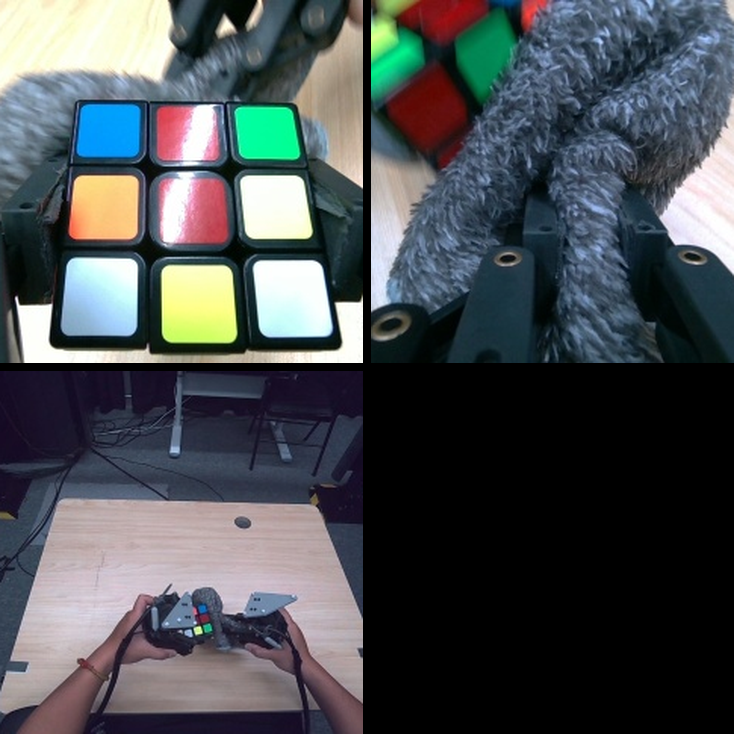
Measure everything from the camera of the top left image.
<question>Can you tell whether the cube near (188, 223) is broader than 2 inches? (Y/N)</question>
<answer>N</answer>
